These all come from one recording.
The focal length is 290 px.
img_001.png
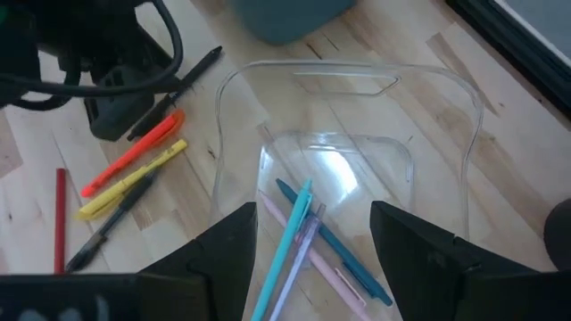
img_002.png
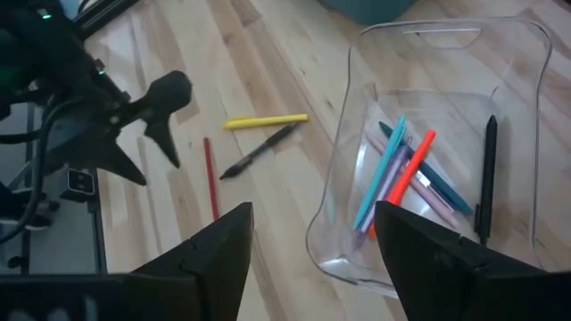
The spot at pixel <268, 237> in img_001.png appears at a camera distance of 27.4 cm.
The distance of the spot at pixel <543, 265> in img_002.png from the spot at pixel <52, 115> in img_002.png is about 47.5 cm.
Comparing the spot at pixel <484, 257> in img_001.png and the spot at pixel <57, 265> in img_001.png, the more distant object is the spot at pixel <57, 265> in img_001.png.
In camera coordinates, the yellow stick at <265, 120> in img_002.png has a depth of 43.0 cm.
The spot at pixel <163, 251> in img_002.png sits 42.1 cm from the camera.
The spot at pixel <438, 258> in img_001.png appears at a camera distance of 6.6 cm.
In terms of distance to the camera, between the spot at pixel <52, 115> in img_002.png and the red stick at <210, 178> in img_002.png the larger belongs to the red stick at <210, 178> in img_002.png.
